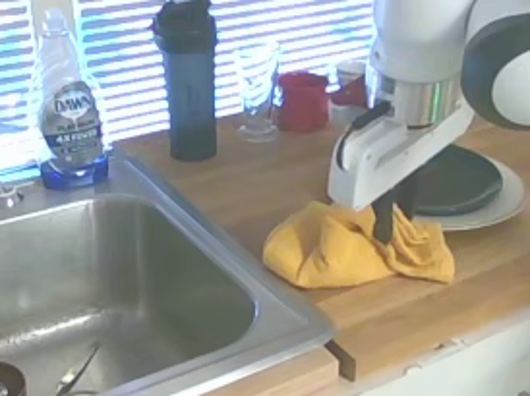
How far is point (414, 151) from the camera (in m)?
0.768
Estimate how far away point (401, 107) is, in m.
0.706
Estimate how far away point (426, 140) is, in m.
0.774
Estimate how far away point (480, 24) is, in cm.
61.4
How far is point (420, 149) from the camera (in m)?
0.775
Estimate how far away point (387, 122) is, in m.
0.723
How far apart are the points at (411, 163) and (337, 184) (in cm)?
9.3
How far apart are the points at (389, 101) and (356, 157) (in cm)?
6.1
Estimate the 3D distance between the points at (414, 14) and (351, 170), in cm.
15.4
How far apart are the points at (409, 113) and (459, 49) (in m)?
0.072
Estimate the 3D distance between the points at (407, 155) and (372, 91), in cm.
8.1
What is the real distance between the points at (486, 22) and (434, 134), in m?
0.192
